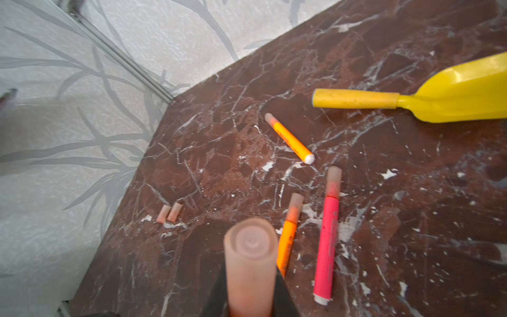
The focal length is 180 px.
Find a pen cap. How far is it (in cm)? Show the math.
Position in the image: (333, 171)
Opposite edges: (332, 196), (335, 166)
Span in pixels = √((335 − 332)² + (196 − 166)²) = 30 px
True span ≈ 3.5 cm
Depth = focal length × true span ÷ span in pixels = 180 × 3.5 ÷ 30 = 21.0 cm
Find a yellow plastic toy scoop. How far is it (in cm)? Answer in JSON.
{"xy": [453, 105], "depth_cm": 18.3}
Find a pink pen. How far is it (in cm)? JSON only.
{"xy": [330, 217], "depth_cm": 19.5}
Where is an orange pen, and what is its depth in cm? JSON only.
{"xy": [293, 142], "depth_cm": 27.2}
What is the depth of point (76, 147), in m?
0.566
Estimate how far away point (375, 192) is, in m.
0.193
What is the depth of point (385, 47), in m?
0.269
